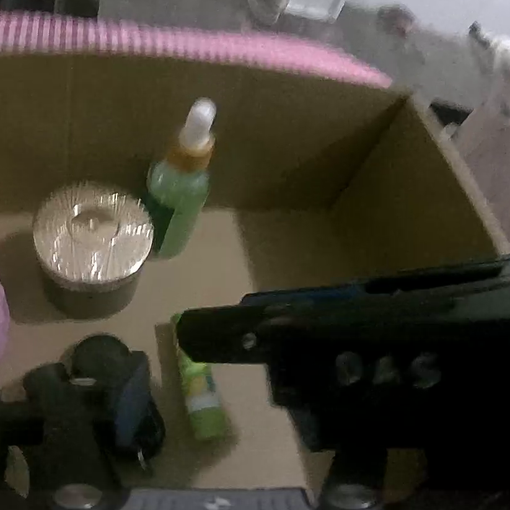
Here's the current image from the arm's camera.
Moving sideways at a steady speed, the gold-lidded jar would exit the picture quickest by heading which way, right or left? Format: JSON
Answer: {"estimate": "left"}
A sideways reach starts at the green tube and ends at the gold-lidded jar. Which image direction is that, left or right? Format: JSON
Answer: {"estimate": "left"}
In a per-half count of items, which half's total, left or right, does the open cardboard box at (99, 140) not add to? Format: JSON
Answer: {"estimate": "right"}
